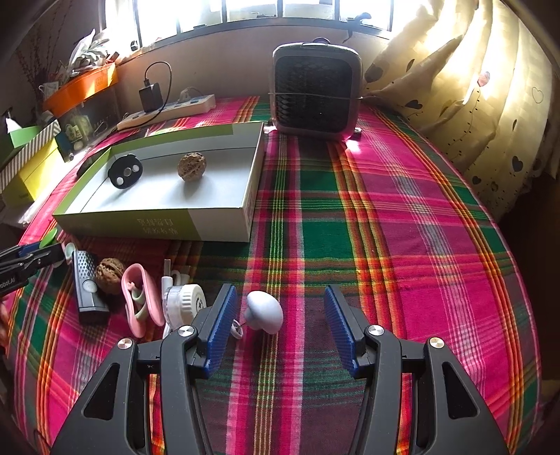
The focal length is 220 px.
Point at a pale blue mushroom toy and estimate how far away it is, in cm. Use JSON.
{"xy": [264, 311], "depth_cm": 10.4}
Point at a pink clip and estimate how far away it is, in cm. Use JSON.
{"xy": [141, 300], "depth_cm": 11.5}
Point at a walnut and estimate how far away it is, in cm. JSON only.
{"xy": [191, 166], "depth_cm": 19.3}
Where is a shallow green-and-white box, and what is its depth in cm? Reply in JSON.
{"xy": [153, 224], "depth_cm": 14.3}
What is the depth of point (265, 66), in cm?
41.6
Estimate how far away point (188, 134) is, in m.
0.23
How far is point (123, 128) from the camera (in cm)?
37.5
